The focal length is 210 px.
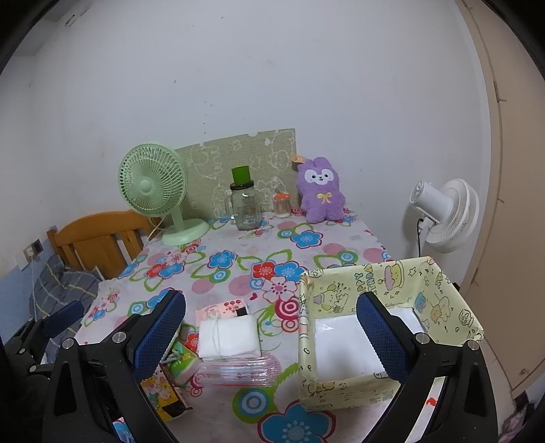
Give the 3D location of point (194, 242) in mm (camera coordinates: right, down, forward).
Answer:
(-231, 26, 607)

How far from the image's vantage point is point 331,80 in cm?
54.6

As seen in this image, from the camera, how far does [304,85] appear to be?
558 mm

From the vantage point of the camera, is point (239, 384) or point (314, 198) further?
point (314, 198)

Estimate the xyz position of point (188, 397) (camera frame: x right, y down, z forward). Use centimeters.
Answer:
(-10.7, 21.4, 19.6)

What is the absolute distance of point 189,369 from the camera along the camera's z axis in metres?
0.224

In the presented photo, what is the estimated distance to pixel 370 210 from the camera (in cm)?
74.8

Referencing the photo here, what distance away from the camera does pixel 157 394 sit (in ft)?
0.553

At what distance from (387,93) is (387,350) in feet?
2.703

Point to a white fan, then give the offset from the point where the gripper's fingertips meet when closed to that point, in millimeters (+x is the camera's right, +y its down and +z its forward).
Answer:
[443,215], offset (595, -100, 413)

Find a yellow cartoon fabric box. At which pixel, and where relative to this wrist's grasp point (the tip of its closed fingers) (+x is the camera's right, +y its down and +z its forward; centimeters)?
(346, 340), offset (10.2, 11.0, 11.7)

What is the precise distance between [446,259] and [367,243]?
2.814ft

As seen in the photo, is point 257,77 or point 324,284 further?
point 257,77

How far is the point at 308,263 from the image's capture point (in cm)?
43.6

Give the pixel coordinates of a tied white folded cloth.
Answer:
[228, 334]

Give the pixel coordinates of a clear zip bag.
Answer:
[238, 370]

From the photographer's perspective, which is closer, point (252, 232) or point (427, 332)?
point (427, 332)

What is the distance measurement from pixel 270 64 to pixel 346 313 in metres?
0.726

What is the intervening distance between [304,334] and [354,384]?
0.221 feet

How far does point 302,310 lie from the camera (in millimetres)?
201

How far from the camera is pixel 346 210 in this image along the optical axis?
0.655 meters
